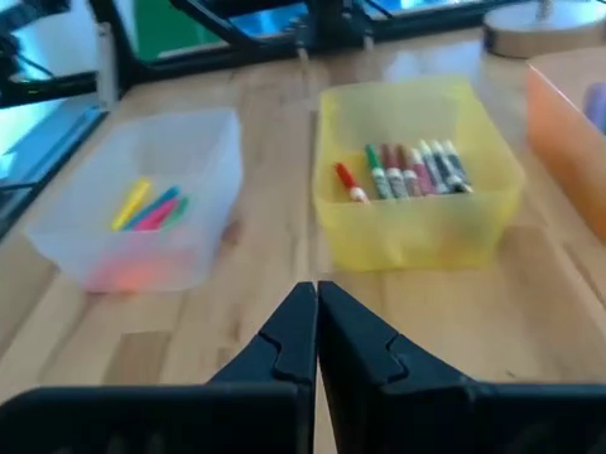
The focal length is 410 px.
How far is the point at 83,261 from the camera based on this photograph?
287 mm

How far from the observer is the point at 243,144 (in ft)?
1.558

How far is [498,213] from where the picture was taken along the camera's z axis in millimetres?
248

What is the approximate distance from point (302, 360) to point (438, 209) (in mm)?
203

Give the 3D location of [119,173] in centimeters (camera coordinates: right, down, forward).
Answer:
(-18.5, -5.4, 40.0)

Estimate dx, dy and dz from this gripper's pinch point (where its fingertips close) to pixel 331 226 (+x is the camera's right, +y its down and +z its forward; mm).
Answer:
(14, -19, 156)

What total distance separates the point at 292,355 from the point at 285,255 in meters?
0.255

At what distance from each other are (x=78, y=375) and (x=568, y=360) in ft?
0.964

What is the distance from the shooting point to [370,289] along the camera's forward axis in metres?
0.283

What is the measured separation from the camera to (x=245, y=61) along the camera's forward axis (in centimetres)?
69.5

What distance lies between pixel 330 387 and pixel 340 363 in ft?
0.041

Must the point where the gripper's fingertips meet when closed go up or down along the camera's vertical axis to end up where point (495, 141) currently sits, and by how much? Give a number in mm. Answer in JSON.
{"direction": "up", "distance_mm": 77}

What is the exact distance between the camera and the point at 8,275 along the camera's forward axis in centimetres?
35.0

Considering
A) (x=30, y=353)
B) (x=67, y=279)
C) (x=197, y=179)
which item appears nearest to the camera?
(x=30, y=353)

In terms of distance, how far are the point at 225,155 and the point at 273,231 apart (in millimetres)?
80

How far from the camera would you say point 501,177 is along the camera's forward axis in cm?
27.8

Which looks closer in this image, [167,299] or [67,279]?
[167,299]

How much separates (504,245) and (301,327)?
26.2 centimetres

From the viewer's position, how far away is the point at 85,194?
348mm

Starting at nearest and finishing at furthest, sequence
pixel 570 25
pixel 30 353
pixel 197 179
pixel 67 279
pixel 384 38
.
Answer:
pixel 30 353 < pixel 67 279 < pixel 197 179 < pixel 570 25 < pixel 384 38

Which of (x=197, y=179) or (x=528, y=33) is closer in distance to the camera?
(x=197, y=179)

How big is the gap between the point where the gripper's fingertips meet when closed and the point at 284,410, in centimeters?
7.5

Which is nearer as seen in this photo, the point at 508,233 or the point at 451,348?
the point at 451,348

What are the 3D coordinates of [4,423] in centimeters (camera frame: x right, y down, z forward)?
(-2.6, 1.7, 3.4)

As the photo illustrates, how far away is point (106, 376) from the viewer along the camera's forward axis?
0.840ft

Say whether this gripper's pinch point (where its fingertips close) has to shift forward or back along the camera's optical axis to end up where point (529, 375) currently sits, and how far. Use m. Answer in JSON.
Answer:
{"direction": "forward", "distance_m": 0.114}

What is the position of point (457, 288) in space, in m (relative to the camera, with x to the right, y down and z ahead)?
(0.101, 0.040, 0.273)
